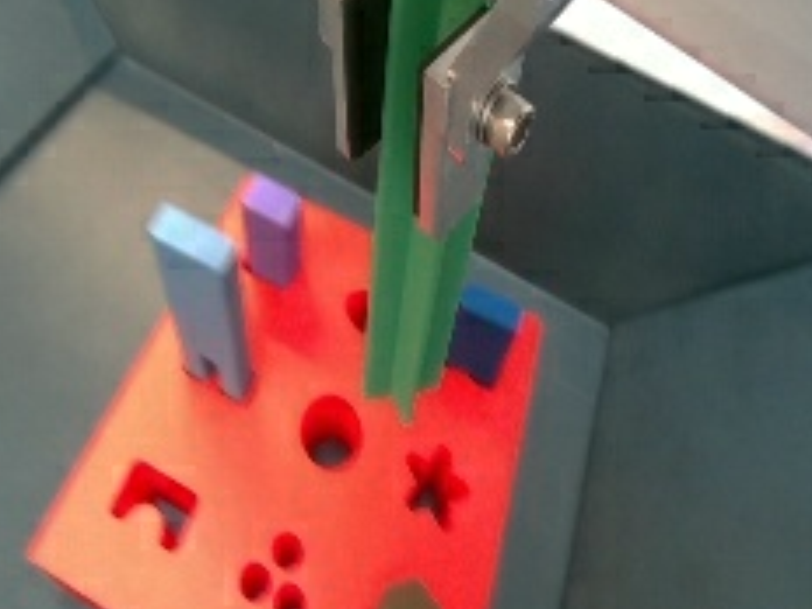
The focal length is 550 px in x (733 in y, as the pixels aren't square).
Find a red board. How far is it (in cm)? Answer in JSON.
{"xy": [271, 582], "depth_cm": 28.7}
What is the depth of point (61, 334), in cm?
39.2
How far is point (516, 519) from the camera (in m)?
0.37
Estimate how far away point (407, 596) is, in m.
0.24
